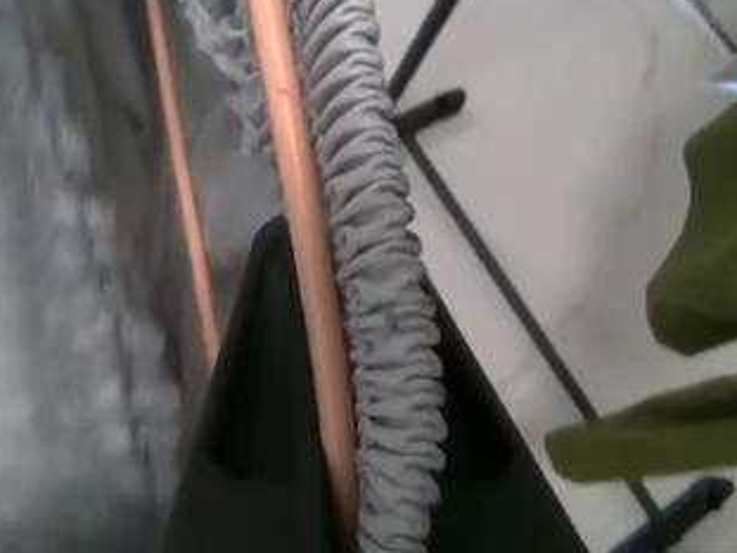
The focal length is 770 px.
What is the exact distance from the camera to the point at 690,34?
1520 mm

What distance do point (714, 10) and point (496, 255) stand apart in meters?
0.712

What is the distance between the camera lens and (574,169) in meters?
1.354

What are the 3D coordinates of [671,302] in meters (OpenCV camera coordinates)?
(0.284, 0.024, 0.765)

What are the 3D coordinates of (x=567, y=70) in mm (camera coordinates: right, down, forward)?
(352, -371, 1417)

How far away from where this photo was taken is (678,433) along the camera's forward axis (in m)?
0.652

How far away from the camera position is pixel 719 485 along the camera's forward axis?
47.88 inches

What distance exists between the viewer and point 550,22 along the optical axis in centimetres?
143.8

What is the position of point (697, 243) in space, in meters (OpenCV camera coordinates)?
(0.308, -0.032, 0.766)

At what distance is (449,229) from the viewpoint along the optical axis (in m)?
1.242

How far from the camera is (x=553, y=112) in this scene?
1.378 metres

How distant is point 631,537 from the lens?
3.846 feet

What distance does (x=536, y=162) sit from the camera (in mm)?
1337
